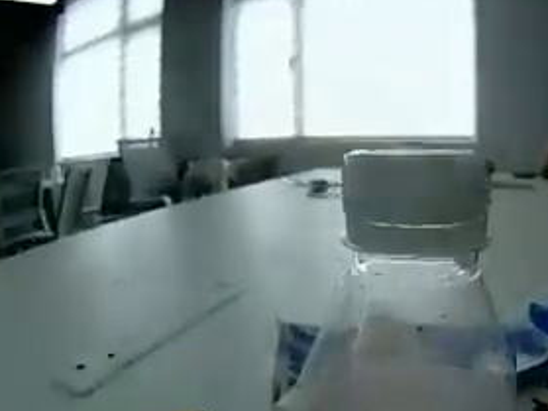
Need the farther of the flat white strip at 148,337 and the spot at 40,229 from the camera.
That would be the spot at 40,229.
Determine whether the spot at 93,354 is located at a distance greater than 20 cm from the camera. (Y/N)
Y
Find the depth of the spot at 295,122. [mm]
It's 2795 mm away.
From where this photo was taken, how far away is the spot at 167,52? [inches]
Estimated at 124.2 in.
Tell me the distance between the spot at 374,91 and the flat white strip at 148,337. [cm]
It's about 240.1 cm.
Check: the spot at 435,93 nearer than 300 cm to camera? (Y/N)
Y
